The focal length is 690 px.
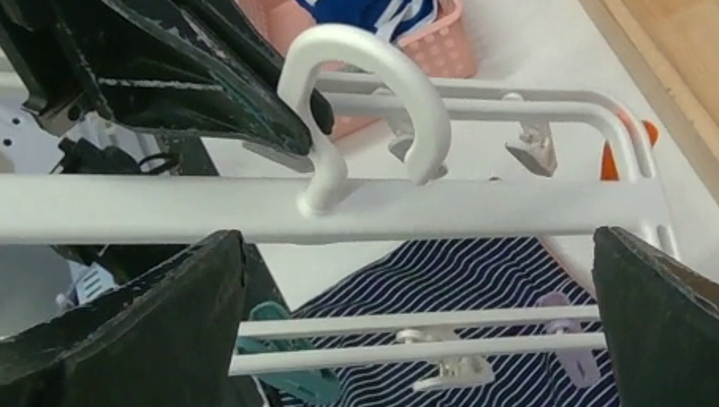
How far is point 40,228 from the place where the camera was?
253 millimetres

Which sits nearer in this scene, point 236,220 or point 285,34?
point 236,220

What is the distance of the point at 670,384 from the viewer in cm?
10.0

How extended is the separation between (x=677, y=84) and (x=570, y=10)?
0.640ft

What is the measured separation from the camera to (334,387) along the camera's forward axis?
0.51 m

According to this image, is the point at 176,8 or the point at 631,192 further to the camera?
the point at 631,192

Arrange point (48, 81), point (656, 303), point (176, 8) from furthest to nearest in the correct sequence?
1. point (48, 81)
2. point (176, 8)
3. point (656, 303)

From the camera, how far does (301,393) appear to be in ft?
1.74

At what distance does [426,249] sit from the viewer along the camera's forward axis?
0.55 meters

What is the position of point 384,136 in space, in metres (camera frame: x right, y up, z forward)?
(0.025, 0.063, 0.647)

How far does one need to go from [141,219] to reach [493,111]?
16.3 cm

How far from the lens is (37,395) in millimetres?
75

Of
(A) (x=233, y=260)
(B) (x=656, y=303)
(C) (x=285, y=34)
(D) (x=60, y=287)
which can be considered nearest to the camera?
(B) (x=656, y=303)

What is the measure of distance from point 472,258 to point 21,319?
1.500ft

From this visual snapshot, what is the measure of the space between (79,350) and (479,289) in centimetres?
44.6

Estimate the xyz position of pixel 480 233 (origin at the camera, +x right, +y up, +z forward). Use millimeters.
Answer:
(52, -12, 287)

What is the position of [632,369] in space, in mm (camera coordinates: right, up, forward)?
(49, -30, 119)

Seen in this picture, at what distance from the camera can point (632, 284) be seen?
0.12m

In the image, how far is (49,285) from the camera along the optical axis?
0.72m

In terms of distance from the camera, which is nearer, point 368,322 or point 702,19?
point 368,322

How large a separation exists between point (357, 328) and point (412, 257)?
0.28m

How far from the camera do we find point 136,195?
0.861 feet

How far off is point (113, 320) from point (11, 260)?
2.452ft
